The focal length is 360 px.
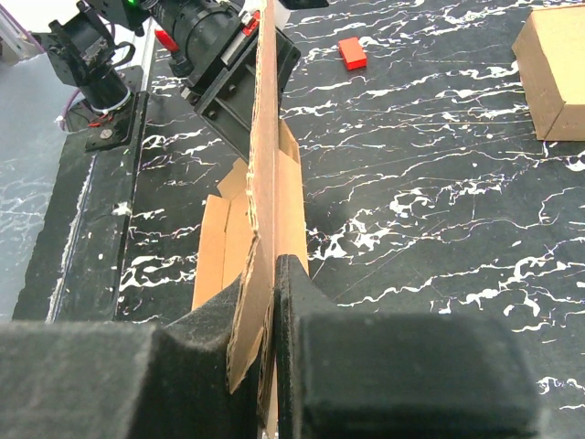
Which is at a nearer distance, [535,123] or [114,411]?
[114,411]

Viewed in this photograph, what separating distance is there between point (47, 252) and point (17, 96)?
41.7 centimetres

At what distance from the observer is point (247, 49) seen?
0.301 m

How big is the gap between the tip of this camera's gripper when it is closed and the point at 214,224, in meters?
0.258

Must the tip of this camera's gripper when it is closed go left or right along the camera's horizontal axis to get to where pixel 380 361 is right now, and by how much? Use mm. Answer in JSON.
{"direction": "right", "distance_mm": 16}

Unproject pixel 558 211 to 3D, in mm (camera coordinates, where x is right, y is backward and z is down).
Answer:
(262, -351, -11)

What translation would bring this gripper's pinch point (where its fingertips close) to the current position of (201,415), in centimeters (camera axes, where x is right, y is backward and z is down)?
(-0.5, 9.7, 1.1)

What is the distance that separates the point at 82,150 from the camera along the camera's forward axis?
54.1 cm

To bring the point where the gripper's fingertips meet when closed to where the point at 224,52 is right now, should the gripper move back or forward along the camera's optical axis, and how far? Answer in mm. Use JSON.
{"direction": "forward", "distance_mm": 155}

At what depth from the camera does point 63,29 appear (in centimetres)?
45.2

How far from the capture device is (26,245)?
1.495ft

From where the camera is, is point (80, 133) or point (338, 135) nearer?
point (338, 135)

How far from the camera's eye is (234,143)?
327 millimetres

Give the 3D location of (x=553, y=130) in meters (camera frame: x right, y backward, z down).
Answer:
(0.282, -0.385, -0.100)

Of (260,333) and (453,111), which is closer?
(260,333)

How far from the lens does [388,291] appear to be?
339 mm

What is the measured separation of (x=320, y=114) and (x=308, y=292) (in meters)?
0.423

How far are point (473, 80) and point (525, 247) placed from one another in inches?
9.84

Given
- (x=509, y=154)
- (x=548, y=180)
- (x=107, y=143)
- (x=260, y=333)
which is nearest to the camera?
(x=260, y=333)

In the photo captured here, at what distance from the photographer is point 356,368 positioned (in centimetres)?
3.3

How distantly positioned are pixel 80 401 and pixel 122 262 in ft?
1.414

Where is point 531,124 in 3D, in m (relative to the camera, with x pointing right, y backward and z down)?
(0.278, -0.415, -0.114)

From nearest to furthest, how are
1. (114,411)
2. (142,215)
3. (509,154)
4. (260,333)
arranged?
(114,411), (260,333), (509,154), (142,215)

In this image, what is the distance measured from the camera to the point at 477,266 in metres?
0.336

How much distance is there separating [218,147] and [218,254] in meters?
0.177

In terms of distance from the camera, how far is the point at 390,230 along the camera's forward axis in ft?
1.225

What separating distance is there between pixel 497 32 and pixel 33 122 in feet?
2.487
